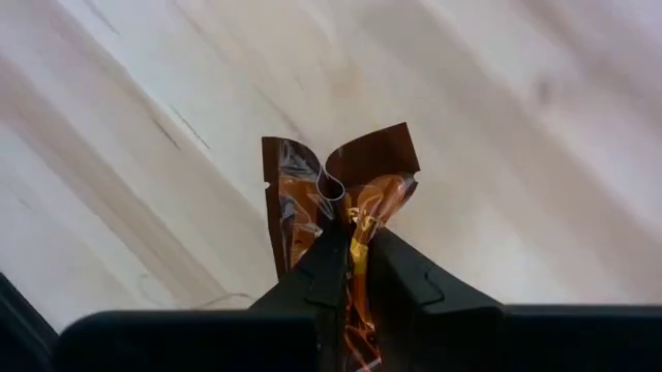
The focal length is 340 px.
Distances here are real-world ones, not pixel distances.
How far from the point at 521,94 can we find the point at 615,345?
151mm

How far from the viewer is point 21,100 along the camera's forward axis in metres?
0.19

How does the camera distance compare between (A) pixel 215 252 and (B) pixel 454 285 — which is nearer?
(B) pixel 454 285

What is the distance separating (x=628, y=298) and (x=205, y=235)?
0.22 meters

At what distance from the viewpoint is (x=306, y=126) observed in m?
0.17

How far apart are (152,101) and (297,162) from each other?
114mm

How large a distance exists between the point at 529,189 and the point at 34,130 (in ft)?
0.87

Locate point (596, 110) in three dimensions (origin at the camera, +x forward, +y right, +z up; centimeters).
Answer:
(15.7, 12.6, 3.5)

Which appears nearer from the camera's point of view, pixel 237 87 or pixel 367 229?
pixel 367 229

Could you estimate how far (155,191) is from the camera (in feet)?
0.60

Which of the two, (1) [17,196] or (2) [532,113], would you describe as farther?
(1) [17,196]

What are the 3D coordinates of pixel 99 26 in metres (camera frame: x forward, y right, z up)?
(0.178, -0.123, 0.084)

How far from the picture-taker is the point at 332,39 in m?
0.17

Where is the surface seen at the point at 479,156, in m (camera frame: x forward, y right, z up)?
(0.164, 0.073, 0.013)

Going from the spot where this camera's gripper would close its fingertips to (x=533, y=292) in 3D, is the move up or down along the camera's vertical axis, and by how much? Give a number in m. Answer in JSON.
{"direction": "down", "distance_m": 0.036}

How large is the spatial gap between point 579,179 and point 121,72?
24.0 cm

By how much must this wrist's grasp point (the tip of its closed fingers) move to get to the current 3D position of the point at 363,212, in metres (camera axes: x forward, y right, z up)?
(-0.011, -0.001, 0.010)

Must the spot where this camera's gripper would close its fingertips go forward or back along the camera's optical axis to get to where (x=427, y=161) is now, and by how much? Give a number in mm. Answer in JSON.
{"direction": "forward", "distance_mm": 58}

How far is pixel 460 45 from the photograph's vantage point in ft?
0.53

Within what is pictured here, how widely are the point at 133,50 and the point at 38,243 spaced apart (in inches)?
4.91

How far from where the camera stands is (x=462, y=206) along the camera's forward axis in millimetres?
167

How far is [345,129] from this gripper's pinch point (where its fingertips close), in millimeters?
76

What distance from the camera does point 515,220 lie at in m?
0.17

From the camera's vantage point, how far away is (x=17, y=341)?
0.647ft

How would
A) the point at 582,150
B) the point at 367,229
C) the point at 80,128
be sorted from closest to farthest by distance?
the point at 367,229 < the point at 582,150 < the point at 80,128

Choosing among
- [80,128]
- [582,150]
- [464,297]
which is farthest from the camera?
[80,128]

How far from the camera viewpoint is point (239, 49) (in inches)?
6.77
